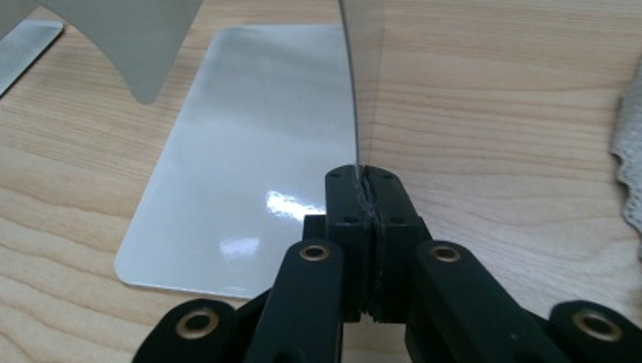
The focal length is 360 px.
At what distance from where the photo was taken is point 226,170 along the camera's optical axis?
14.1 centimetres

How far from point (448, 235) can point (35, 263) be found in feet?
0.494

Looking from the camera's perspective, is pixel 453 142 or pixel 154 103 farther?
pixel 154 103

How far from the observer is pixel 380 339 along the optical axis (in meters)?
0.099

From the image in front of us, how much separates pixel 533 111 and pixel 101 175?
0.585 feet

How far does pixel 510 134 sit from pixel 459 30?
64 millimetres

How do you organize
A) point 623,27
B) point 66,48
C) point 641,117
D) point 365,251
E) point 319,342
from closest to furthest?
point 319,342 < point 365,251 < point 641,117 < point 623,27 < point 66,48

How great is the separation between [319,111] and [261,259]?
6.8 centimetres

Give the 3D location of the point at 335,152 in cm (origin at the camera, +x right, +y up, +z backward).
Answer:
(0.6, 1.1, -13.7)

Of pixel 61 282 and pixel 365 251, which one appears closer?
pixel 365 251

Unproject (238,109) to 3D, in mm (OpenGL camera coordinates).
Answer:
(-37, 32, -162)

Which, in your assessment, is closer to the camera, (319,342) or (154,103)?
(319,342)

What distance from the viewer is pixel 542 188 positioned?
11.9 centimetres

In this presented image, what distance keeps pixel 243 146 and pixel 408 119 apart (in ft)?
0.222

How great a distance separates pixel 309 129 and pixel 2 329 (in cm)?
12.8

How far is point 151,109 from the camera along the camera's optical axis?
171 mm

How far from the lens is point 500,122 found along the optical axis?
0.136 meters

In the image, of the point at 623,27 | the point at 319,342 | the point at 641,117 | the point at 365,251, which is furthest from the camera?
the point at 623,27

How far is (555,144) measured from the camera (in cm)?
12.7

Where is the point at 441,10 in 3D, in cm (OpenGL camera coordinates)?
(6.0, 8.5, -17.6)

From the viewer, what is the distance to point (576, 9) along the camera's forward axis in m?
0.161

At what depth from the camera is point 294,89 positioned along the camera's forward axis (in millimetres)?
163

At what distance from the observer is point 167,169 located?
148 millimetres
